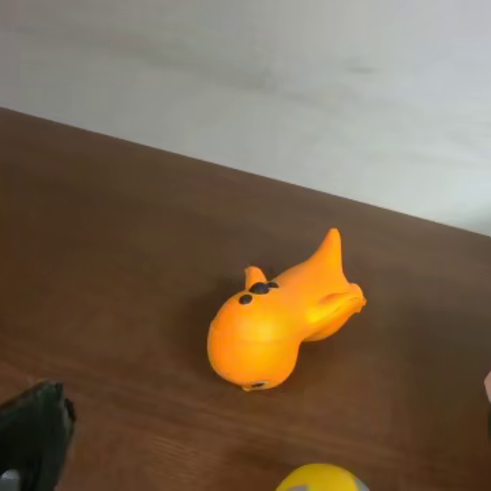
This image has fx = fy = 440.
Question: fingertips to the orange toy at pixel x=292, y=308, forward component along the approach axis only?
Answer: 18.0 centimetres

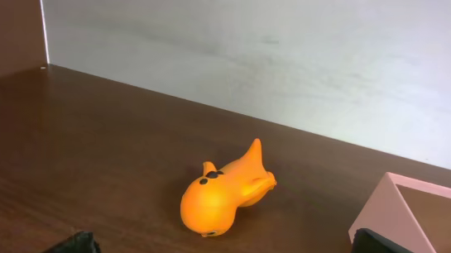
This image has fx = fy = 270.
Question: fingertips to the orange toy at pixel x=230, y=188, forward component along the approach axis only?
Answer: 17.8 centimetres

